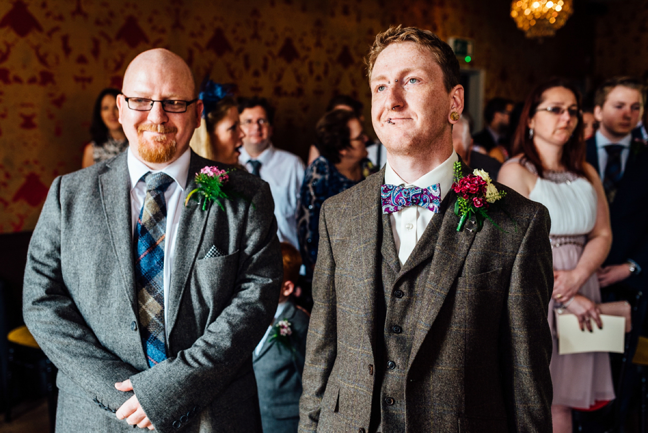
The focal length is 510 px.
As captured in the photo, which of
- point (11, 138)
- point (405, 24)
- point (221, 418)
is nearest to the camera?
point (221, 418)

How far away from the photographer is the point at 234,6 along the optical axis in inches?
196

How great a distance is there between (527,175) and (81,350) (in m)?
1.83

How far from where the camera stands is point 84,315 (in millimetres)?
1479

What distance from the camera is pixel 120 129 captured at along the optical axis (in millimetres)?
3998

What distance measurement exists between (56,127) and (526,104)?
11.3 ft

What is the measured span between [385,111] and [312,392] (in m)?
0.75

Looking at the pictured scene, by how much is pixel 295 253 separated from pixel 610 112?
7.99ft

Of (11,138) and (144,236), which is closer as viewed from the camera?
(144,236)

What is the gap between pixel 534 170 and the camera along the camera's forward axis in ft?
7.38

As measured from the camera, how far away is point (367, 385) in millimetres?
1227

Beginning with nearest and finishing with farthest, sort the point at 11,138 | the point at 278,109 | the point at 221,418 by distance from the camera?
the point at 221,418 → the point at 11,138 → the point at 278,109

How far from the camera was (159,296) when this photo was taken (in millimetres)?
1461

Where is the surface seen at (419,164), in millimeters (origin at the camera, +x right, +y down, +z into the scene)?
(238, -129, 1271)

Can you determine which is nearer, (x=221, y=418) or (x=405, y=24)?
(x=221, y=418)

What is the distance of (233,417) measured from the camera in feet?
4.86

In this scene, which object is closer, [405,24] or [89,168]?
[89,168]

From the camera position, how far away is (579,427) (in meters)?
2.51

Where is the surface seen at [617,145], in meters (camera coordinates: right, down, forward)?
(1.90, -0.46, 3.30)

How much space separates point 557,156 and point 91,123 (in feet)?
11.2

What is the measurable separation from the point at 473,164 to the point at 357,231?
191cm

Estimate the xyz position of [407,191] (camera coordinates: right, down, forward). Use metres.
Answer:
(0.20, -0.06, 1.25)

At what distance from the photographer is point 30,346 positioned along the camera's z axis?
313cm
